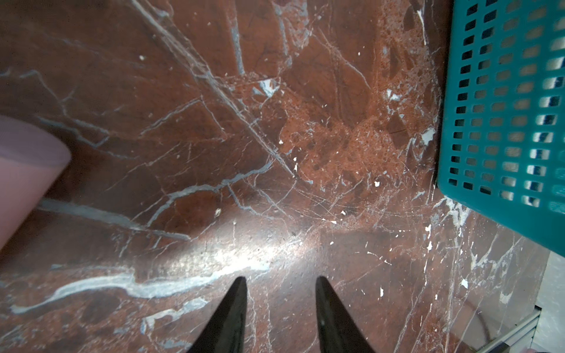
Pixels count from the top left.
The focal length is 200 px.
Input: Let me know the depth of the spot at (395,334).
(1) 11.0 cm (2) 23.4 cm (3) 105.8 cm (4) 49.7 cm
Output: (2)
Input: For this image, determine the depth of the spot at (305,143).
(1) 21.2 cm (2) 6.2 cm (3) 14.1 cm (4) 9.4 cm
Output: (3)
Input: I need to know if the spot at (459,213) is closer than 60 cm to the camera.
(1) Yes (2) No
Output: (1)
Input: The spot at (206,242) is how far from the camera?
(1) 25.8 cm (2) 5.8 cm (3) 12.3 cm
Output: (3)
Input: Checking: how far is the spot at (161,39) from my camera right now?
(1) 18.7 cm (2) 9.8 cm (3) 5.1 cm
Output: (2)
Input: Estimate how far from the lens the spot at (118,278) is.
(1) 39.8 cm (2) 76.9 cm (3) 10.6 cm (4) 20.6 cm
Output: (3)
